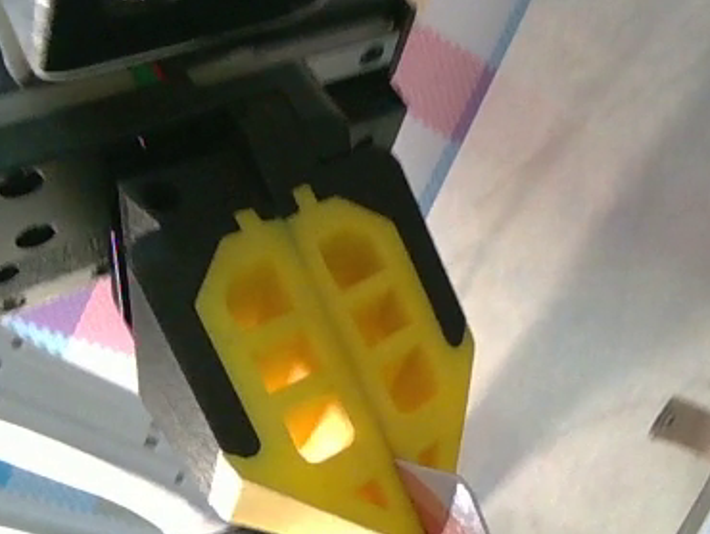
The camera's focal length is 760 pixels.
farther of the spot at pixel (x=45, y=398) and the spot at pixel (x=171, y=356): The spot at pixel (x=45, y=398).
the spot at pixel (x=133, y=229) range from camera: 13 cm.
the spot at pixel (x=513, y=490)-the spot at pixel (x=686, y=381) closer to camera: The spot at pixel (x=686, y=381).
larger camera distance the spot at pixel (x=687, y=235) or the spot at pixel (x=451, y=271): The spot at pixel (x=451, y=271).
